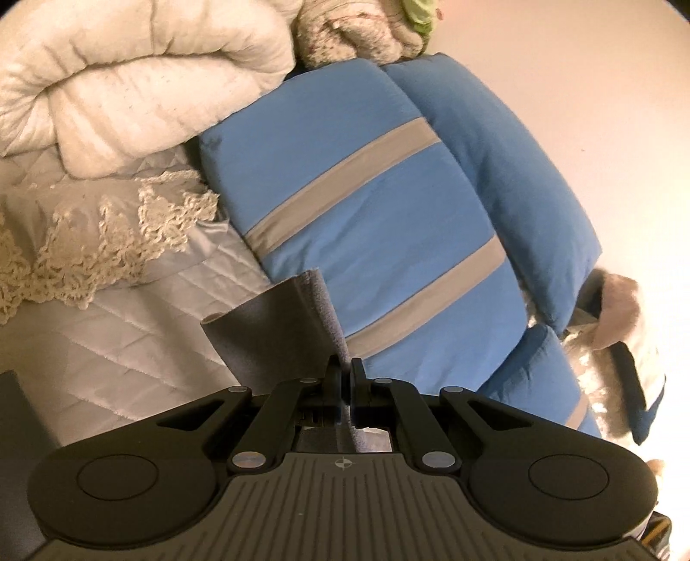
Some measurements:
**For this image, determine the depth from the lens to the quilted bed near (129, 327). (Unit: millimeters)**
Maybe 237 millimeters.

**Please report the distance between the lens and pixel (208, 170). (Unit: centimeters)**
41.0 centimeters from the camera.

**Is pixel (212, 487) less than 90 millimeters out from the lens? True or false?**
true

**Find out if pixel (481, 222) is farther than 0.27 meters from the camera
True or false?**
true

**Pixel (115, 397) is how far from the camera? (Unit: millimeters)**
The depth is 190 millimeters.

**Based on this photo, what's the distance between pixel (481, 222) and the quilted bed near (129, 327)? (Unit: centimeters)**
Close to 47.6 centimeters.

